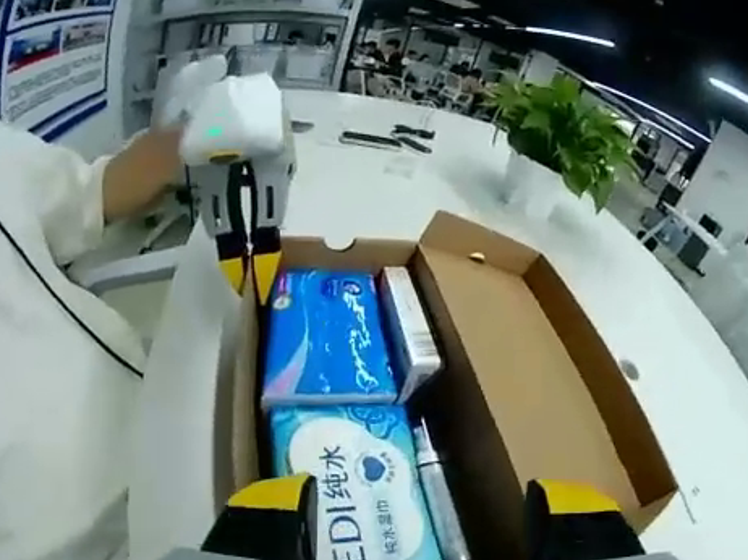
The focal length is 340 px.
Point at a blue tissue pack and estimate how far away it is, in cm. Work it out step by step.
Location: (327, 347)
Opposite edges: (268, 339), (383, 334)
Apparent span = √((383 - 268)² + (339 - 334)²) = 115 px
True span ≈ 9.2 cm
Depth = focal length · true span / apparent span = 340 · 9.2 / 115 = 27.2 cm
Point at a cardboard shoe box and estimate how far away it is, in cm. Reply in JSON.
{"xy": [530, 400], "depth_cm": 24.6}
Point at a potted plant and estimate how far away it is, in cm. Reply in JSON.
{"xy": [575, 138], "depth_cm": 54.2}
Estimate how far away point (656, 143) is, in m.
3.54
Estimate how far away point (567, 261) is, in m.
0.61
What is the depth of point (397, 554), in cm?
16.2
